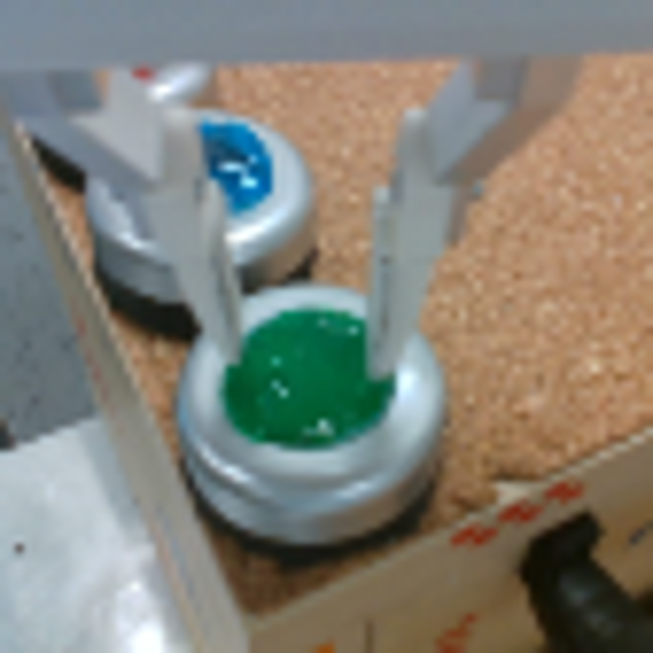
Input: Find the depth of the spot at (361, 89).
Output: 12.9 inches.
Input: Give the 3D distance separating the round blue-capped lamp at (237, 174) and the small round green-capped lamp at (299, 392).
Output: 3.0 inches.
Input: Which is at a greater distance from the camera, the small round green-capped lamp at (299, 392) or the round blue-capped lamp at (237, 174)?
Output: The round blue-capped lamp.
